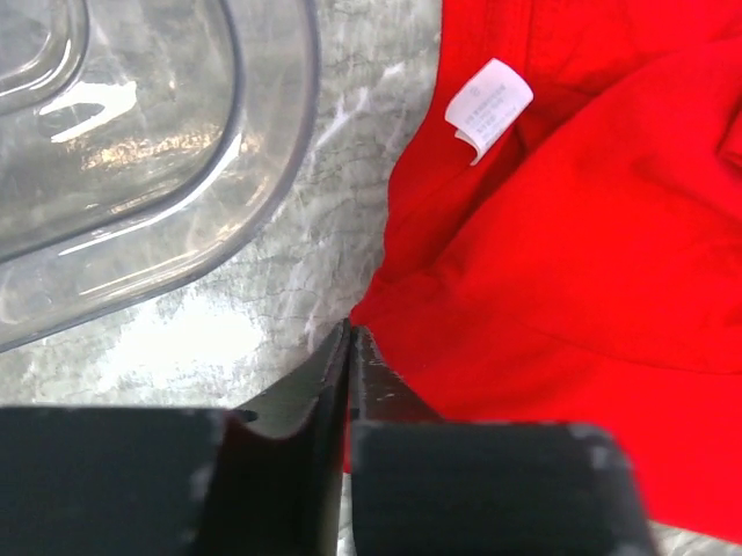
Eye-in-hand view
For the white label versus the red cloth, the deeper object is the red cloth.
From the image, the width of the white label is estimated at 0.7 in.
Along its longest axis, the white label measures 1.0 in.
